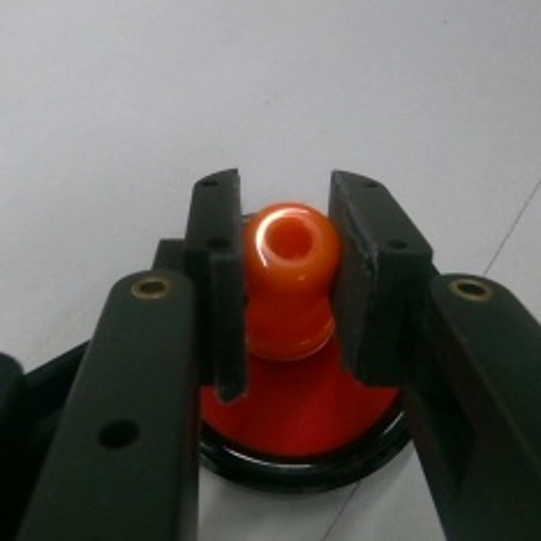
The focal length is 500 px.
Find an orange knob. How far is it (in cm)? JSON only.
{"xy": [292, 248], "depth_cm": 9.7}
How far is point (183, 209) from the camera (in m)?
0.148
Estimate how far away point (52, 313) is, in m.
0.131
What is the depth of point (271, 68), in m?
0.181
